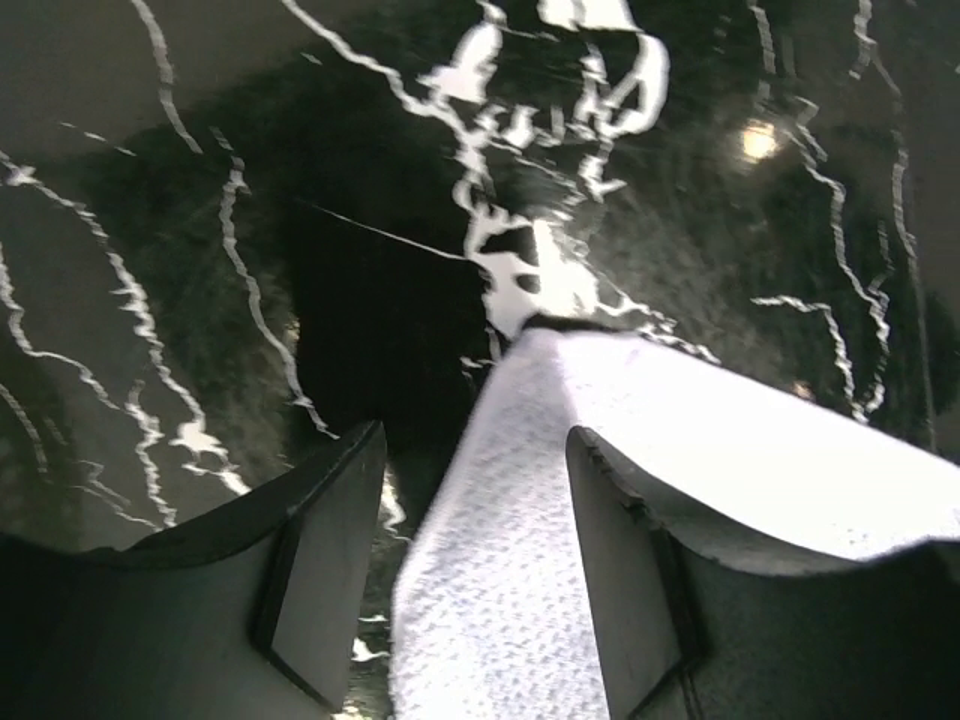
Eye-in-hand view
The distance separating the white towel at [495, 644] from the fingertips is 72 mm.
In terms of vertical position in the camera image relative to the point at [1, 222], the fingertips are further down.
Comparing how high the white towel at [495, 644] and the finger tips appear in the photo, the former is lower.
